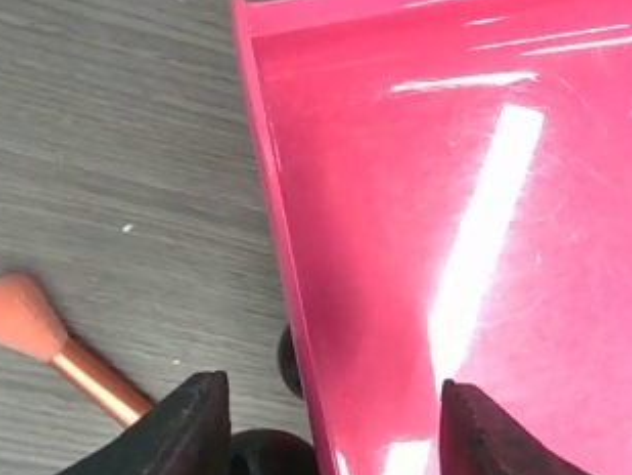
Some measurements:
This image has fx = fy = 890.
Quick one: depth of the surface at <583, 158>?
6.2 in
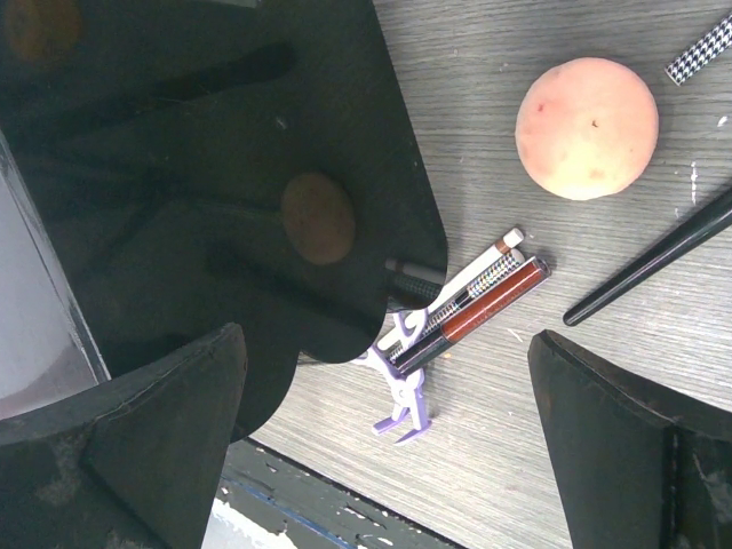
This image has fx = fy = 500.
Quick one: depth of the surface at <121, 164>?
5.6 in
